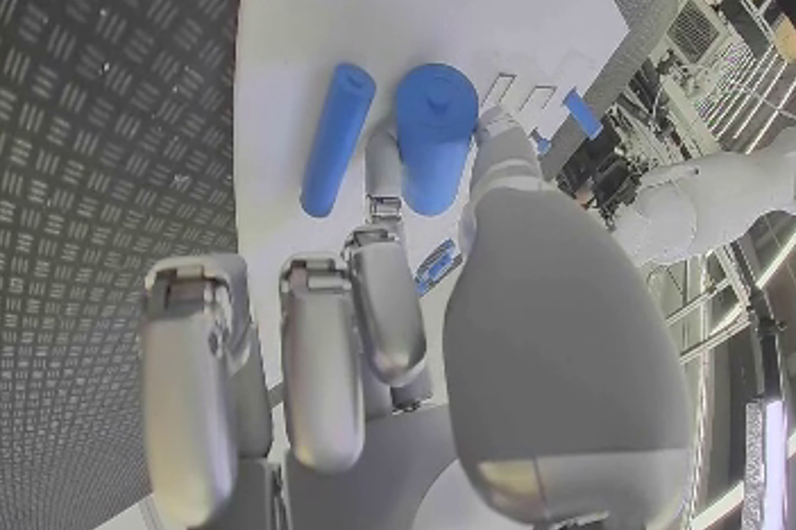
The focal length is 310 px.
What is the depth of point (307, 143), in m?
0.108
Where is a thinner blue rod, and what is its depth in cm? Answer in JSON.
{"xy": [334, 139], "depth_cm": 9.5}
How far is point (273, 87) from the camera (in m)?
0.081
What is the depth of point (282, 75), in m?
0.081
